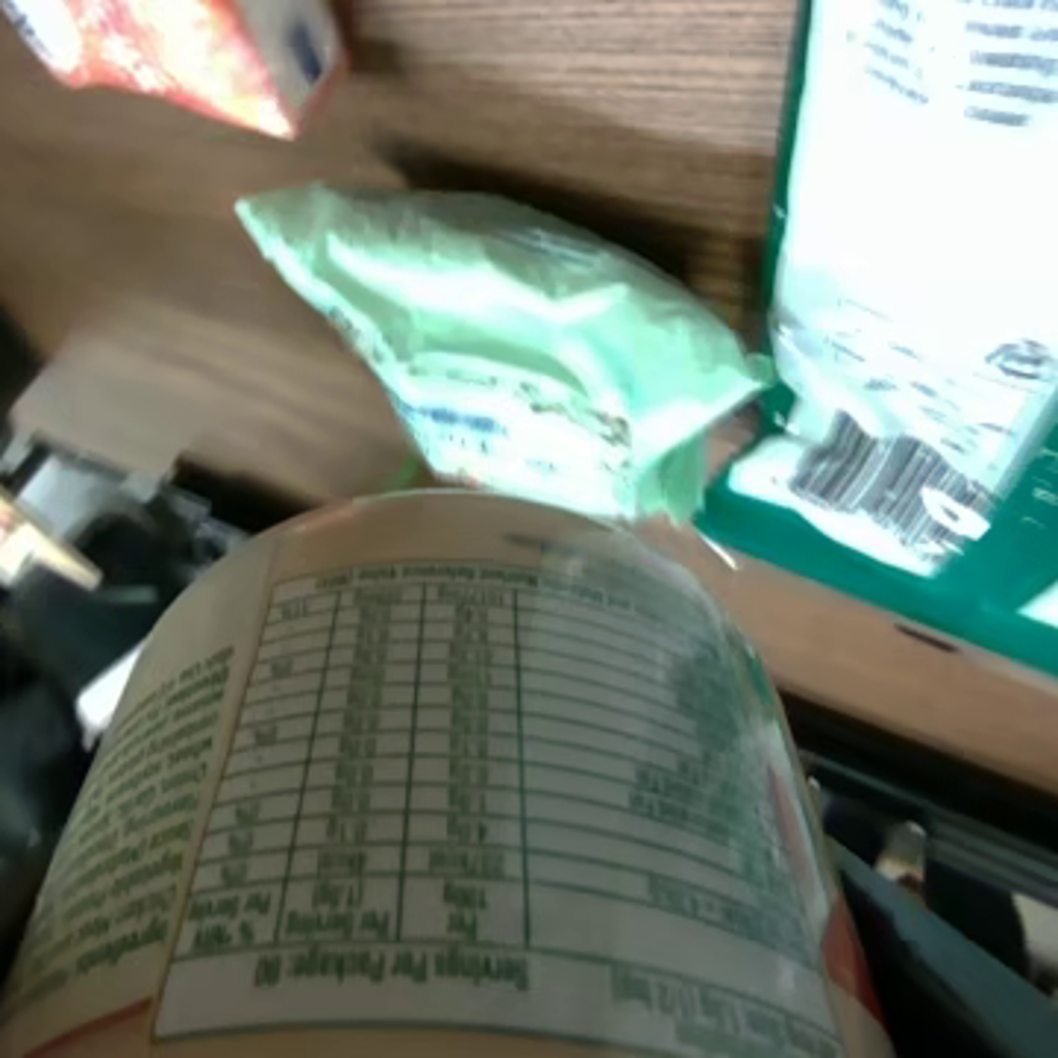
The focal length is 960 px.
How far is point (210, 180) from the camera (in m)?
0.274
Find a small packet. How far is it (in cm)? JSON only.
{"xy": [559, 368], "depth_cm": 18.9}
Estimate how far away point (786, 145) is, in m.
0.146
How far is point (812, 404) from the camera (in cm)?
18.9
